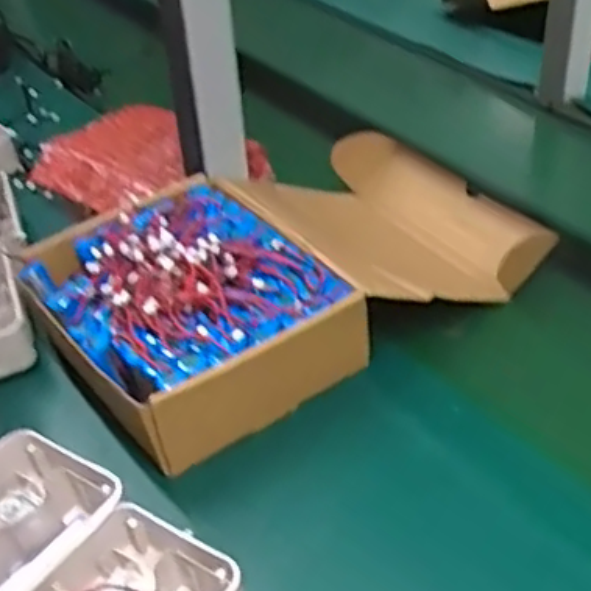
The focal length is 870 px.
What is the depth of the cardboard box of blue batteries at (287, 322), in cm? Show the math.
Edges: (79, 378), (460, 177)
Physical size ≈ 34.2 cm
Size in pixels = √((460 - 79)² + (378 - 177)²) = 431 px
Depth = focal length · physical size / size in pixels = 870 · 34.2 / 431 = 69.0 cm
